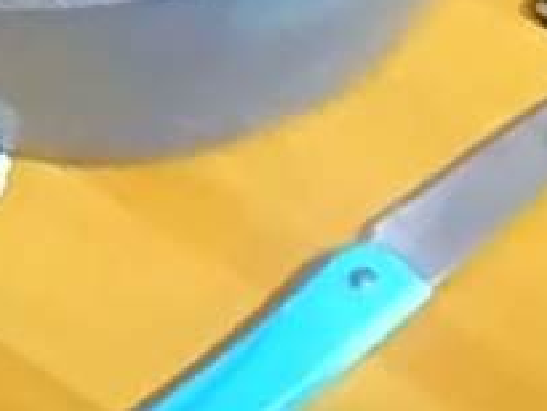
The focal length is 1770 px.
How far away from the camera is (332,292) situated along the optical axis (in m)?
0.407

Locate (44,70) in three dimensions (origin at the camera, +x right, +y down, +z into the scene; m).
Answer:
(-0.055, -0.033, 0.433)

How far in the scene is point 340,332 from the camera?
1.323 ft

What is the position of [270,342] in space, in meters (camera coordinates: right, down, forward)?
(-0.001, 0.031, 0.403)

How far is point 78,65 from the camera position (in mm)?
433

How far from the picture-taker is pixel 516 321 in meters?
0.411

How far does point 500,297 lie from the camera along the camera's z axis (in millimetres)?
414

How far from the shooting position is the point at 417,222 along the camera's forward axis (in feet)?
1.391

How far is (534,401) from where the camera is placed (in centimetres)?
40.3

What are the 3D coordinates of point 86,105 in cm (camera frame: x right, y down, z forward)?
(-4.6, -2.5, 43.7)

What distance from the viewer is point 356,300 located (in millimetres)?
406

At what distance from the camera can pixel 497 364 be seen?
0.407 m
